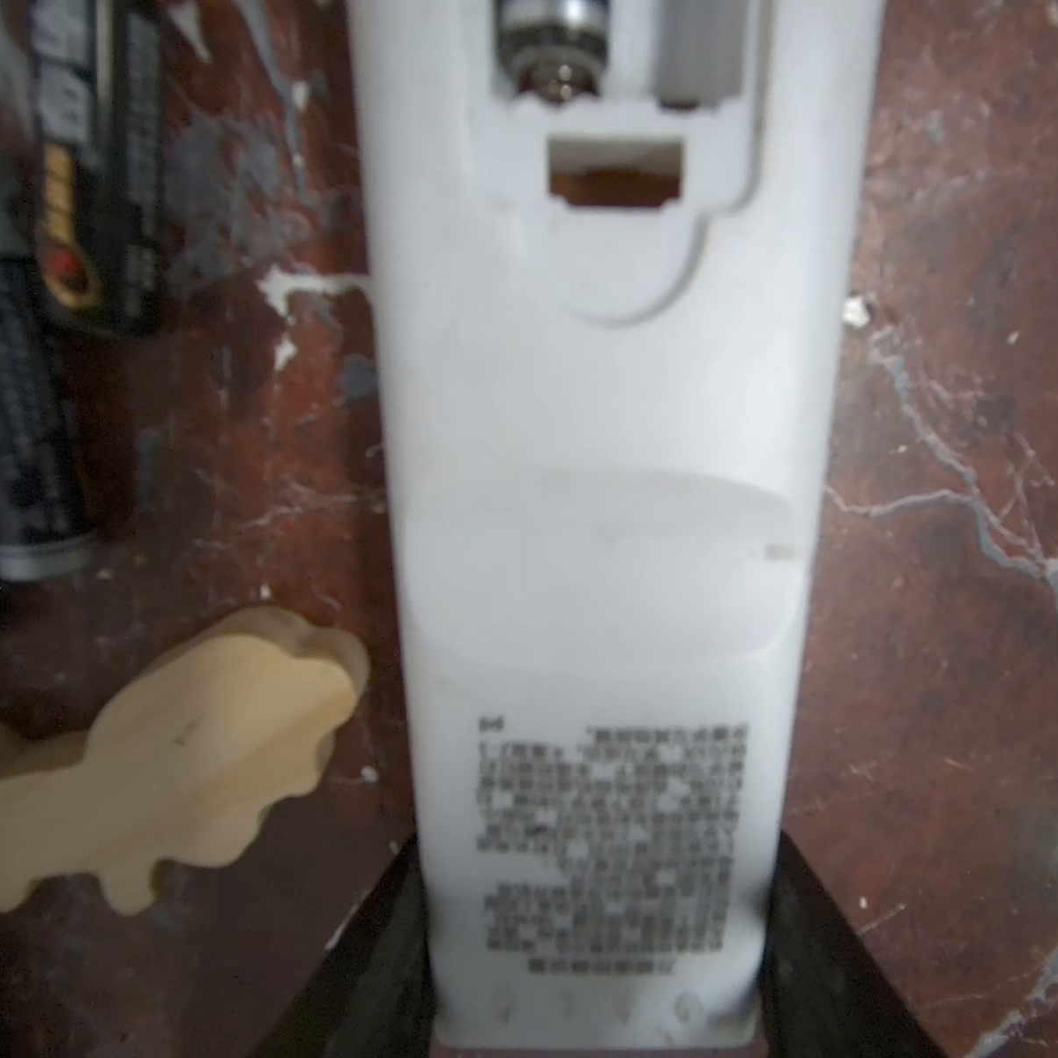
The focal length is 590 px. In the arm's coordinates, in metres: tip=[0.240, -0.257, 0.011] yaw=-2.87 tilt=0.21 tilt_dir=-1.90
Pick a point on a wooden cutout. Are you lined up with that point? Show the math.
Wooden cutout: at (208, 740)
Where the gripper would land: (596, 870)
Gap right in the picture ≈ -0.051 m
Gap up in the picture ≈ 0.030 m
Picture right, in the arm's axes = (cos(yaw), sin(yaw)) = (cos(-2.87), sin(-2.87)) = (-0.963, -0.268)
Picture up, in the arm's axes = (-sin(yaw), cos(yaw)) = (0.268, -0.963)
Move = gap right * picture right + gap up * picture up = -0.051 * (-0.963, -0.268) + 0.030 * (0.268, -0.963) = (0.057, -0.015) m
Target = tip + move = (0.240, -0.257) + (0.057, -0.015) = (0.297, -0.272) m
Length of the move = sqrt(0.057^2 + (-0.015)^2) = 0.059 m
Lined up (within 0.02 m)? 0.059 >= 0.02, so no
